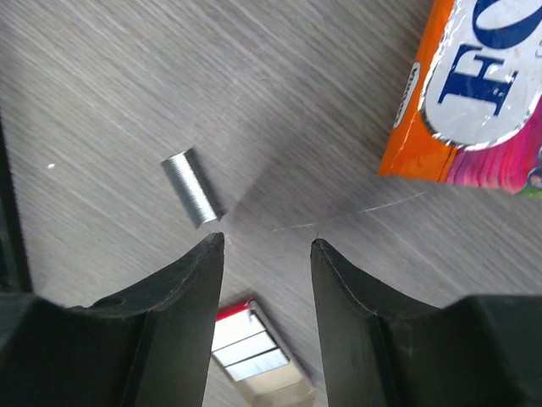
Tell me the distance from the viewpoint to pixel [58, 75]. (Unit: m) 0.147
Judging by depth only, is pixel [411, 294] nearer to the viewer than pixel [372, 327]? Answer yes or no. No
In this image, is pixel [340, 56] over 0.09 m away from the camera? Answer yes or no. Yes
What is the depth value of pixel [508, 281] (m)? 0.162
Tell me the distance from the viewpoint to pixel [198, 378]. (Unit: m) 0.102
